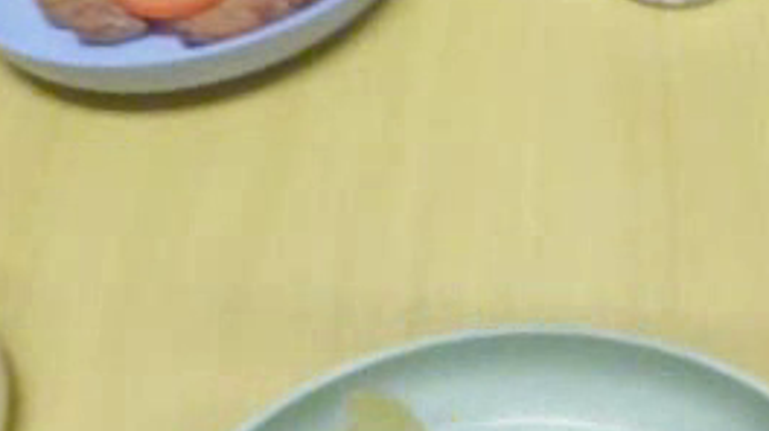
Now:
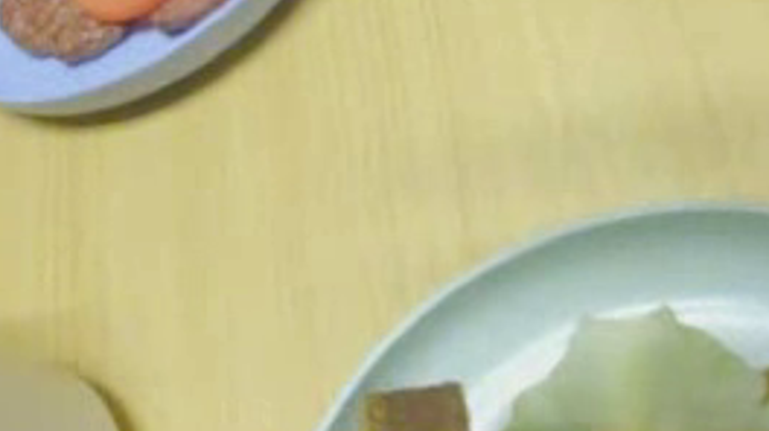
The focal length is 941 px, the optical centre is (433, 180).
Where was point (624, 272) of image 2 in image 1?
[554, 382]
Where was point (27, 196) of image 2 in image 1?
out of view
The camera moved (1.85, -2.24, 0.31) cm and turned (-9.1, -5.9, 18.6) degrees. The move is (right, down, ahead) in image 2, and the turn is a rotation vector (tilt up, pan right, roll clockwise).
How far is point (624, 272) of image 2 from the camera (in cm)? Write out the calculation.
In image 1: (554, 382)
Lens distortion: too large to triangulate
Depth by eye ≈ 24.5 cm
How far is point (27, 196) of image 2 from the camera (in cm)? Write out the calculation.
In image 1: out of view, so can't triangulate
Depth by eye ≈ 34.3 cm
